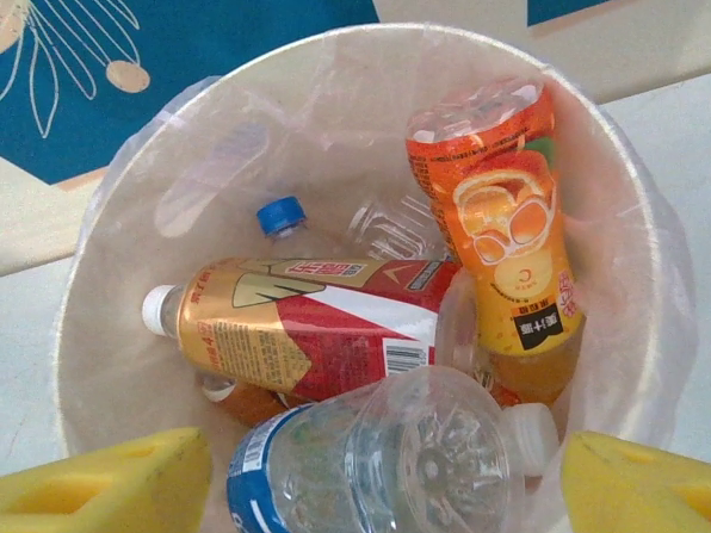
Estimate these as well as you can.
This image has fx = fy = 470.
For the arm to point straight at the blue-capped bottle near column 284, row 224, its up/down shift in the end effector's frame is 3.2 centimeters down.
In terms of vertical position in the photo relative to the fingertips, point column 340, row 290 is further up.
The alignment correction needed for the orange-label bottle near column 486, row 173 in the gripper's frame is 3.9 centimeters right and 2.8 centimeters up.
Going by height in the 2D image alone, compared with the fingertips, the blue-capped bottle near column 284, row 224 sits higher.
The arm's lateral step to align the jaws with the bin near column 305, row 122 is 4.7 centimeters left.
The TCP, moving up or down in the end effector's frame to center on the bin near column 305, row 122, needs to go 3.3 centimeters up.
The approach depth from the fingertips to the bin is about 22.3 centimeters.
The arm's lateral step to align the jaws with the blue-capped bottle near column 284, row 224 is 6.6 centimeters left.
